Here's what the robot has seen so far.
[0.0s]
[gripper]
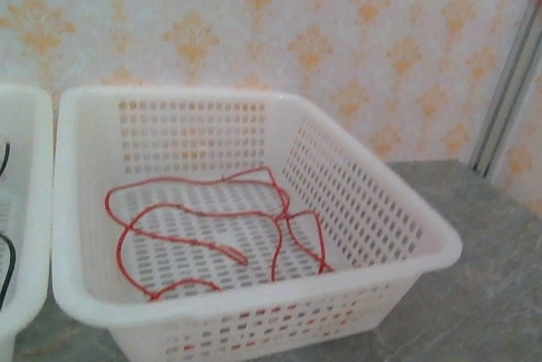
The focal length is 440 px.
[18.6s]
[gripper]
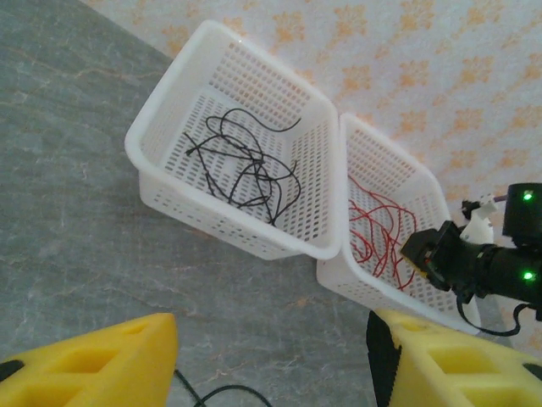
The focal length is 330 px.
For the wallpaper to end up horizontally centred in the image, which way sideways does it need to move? Left
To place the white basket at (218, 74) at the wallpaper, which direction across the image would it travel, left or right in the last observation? Right
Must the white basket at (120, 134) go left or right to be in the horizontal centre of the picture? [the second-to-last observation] Right
